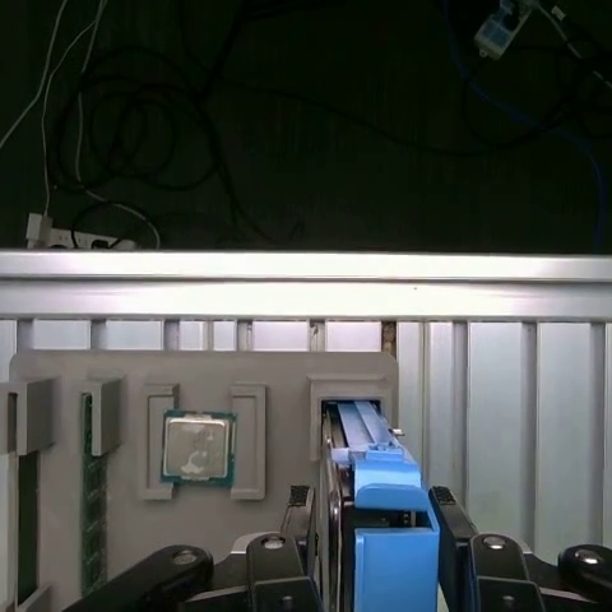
Q1. How far is the processor chip near 199,448 from me, looking through this camera?
[A] 186.0 centimetres
[B] 25.6 centimetres
[C] 49.6 centimetres
[D] 96.0 centimetres
A1. [B]

Q2. Which is nearest the camera out of the grey fixture tray near 194,371 and the disk near 372,450?
[A] the disk
[B] the grey fixture tray
A2. [A]

Q3. I'm about to grab the processor chip near 199,448. How wide is it?
[A] 3.5 centimetres
[B] 2.0 centimetres
A3. [A]

Q4. how far between the grey fixture tray near 194,371 and the processor chip near 199,448
[A] 4.0 centimetres
[B] 16.1 centimetres
[C] 8.0 centimetres
[D] 32.3 centimetres
A4. [A]

